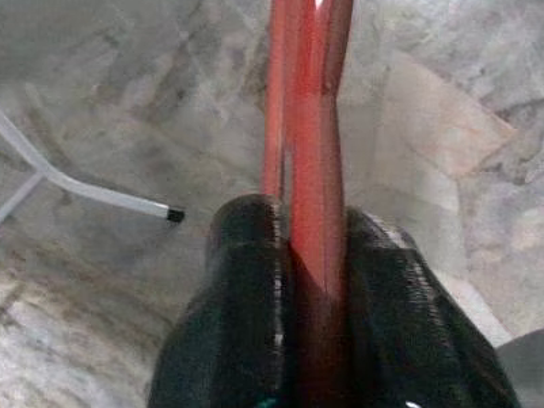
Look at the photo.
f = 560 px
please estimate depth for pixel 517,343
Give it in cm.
39 cm
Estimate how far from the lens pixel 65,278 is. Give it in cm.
93 cm
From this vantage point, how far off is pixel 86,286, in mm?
924 mm
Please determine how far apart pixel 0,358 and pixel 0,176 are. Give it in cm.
36 cm
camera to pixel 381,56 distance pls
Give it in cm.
125 cm
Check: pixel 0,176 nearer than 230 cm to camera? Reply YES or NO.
YES
